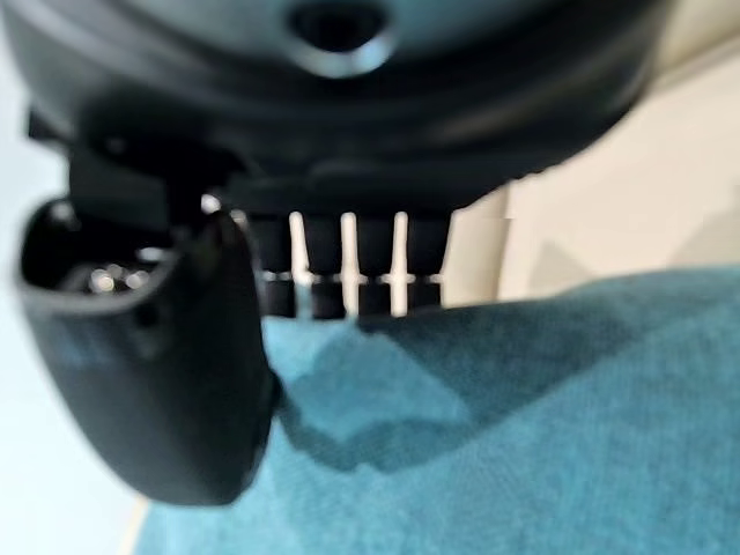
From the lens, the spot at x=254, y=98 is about 4.8 cm away.
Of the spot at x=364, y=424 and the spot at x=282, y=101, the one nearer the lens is the spot at x=282, y=101.
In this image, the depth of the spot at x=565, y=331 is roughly 11.1 cm.
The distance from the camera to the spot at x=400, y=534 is 9.8 cm.
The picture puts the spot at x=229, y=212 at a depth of 7.8 cm.
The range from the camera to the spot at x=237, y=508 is 11.2 cm.
